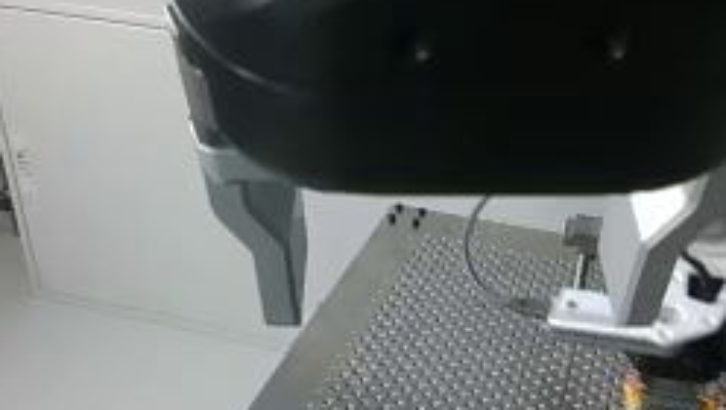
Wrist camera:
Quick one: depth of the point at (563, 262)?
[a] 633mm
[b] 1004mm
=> [b] 1004mm
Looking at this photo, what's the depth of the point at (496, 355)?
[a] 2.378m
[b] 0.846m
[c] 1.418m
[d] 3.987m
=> [b] 0.846m
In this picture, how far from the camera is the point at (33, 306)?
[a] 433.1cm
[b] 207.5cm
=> [b] 207.5cm
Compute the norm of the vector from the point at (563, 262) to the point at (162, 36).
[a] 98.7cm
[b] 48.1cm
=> [a] 98.7cm
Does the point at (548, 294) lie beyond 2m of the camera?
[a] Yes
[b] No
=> [b] No
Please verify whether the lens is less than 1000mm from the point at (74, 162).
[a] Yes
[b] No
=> [b] No
